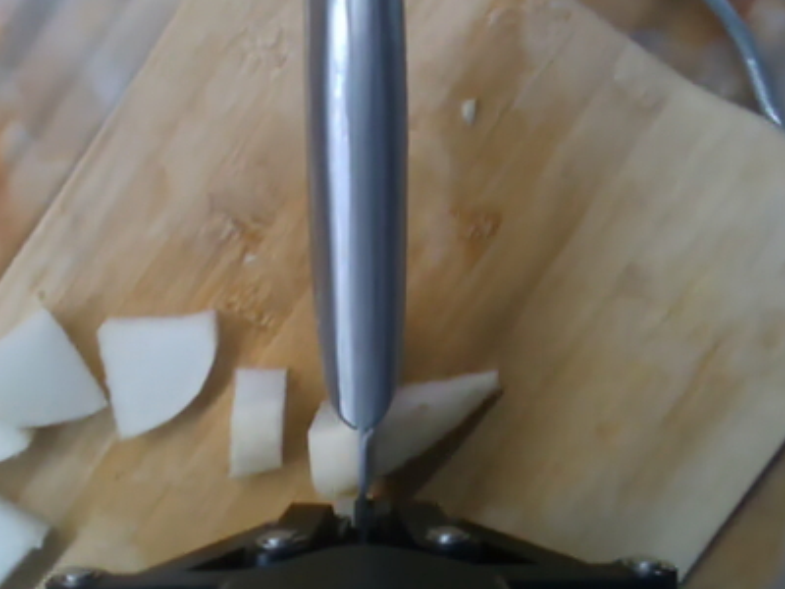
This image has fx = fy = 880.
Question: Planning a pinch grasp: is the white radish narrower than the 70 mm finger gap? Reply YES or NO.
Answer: YES

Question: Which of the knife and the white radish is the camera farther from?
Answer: the white radish

